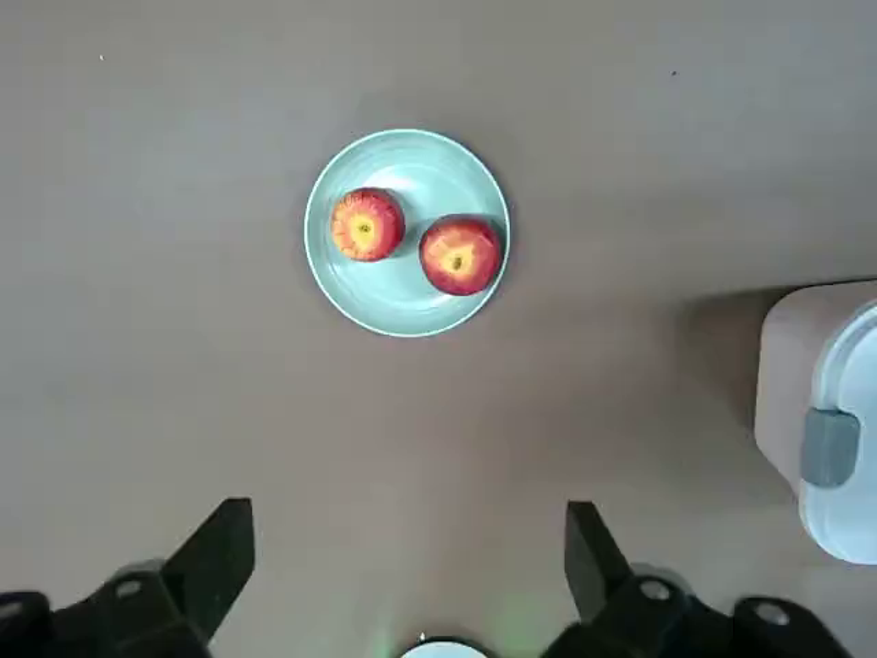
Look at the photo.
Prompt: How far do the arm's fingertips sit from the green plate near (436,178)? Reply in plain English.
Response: approx 16 in

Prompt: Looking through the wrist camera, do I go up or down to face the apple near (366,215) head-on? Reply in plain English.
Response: Up, toward the apple near (366,215).

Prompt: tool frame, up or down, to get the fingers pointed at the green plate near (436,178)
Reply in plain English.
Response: It's up.

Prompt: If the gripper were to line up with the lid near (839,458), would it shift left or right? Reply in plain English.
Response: Hmm, right.

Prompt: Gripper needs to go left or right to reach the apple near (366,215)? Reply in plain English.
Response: Left, I think.

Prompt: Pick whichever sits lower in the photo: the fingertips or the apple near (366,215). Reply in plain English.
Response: The fingertips are lower in the photo.

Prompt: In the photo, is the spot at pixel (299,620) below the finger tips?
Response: Yes.

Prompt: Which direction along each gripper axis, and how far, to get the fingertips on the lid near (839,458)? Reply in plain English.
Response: The gripper should go 12 in right, 3 in down and 10 in forward.

